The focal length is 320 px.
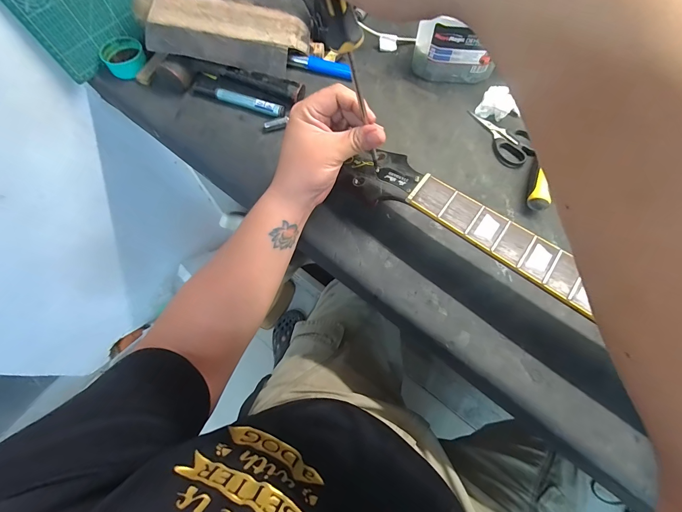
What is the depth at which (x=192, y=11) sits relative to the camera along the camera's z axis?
449mm

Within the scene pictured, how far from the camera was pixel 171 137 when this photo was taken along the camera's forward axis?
46.3 cm

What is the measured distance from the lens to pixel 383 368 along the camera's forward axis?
54.5cm

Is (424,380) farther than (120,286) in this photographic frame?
Yes

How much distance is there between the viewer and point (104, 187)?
0.657 metres

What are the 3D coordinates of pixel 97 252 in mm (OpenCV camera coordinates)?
(-579, -8, 750)

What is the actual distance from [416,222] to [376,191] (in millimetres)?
78

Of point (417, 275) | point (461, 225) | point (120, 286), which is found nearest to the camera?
point (461, 225)

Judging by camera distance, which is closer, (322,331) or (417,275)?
(417,275)

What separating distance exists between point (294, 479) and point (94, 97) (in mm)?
638

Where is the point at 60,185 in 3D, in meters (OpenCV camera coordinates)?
(-0.525, -0.131, 0.590)

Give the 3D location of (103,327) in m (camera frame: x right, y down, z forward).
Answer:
(-0.667, 0.201, 0.887)

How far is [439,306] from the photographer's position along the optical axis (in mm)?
379

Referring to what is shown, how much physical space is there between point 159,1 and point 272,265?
418 millimetres

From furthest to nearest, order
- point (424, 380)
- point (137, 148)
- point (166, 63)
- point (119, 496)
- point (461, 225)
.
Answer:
1. point (424, 380)
2. point (137, 148)
3. point (166, 63)
4. point (461, 225)
5. point (119, 496)

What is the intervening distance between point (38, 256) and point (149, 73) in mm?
478

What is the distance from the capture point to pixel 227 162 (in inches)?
18.11

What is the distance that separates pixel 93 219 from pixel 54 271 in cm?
15.9

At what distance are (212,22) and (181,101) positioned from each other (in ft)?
0.389

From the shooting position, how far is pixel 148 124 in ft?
1.554

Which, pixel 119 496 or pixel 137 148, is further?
pixel 137 148

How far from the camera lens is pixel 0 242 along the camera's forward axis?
59.5cm

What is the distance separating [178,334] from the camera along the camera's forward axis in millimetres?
341
